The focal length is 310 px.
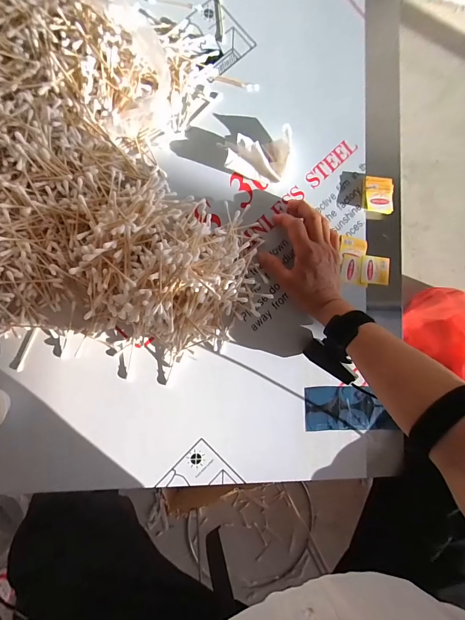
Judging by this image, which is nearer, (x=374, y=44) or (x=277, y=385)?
(x=277, y=385)

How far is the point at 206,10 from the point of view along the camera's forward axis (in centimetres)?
42.7

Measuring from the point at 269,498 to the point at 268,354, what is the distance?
632 mm

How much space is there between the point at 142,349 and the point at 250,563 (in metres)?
0.779

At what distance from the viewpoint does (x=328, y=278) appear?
391 millimetres

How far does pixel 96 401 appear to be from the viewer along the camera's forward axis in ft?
1.258

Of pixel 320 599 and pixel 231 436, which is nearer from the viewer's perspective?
pixel 320 599

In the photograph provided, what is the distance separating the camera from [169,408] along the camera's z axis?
396 mm

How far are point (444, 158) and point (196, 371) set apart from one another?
1059 mm

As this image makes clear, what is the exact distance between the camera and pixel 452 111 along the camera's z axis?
1021 millimetres

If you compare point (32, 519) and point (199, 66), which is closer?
point (32, 519)

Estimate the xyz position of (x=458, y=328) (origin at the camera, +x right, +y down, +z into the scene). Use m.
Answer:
(0.554, 0.045, 0.752)

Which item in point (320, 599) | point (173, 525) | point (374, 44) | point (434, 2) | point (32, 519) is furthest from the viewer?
point (434, 2)

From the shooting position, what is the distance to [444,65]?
98.0 cm

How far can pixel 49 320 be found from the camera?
1.228 ft

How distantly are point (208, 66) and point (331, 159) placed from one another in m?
0.214

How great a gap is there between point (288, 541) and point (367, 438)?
60.2 centimetres

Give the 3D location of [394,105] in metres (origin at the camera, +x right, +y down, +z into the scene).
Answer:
(0.254, -0.320, 0.477)

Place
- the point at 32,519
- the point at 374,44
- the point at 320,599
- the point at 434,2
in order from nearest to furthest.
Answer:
the point at 320,599, the point at 32,519, the point at 374,44, the point at 434,2

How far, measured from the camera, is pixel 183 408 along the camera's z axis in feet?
1.314

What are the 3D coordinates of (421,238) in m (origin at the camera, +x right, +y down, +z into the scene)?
(0.632, -0.241, 1.021)

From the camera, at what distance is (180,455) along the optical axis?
0.395 metres

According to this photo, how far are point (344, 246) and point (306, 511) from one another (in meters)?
0.764
